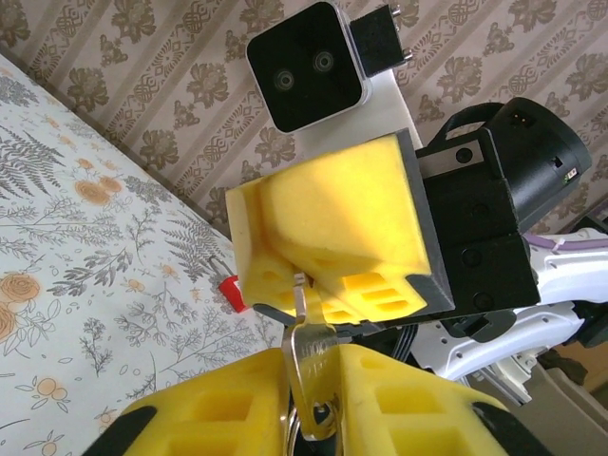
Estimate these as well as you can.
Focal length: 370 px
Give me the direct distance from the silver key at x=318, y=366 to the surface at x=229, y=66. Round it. 23 in.
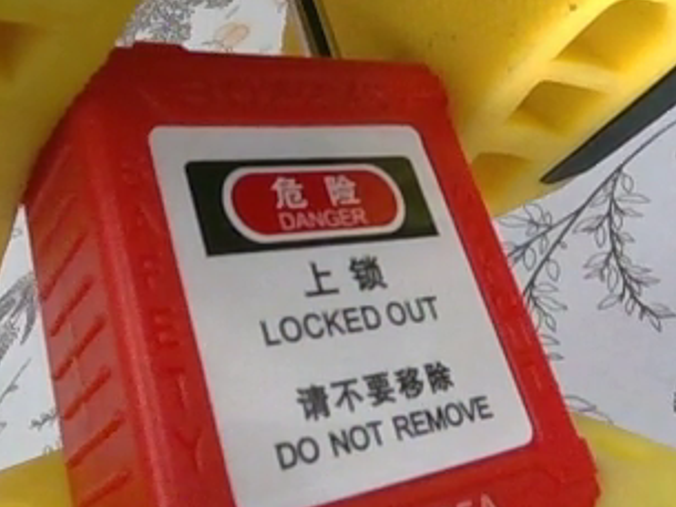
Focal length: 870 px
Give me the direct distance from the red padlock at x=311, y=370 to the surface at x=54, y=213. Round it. 1 in.
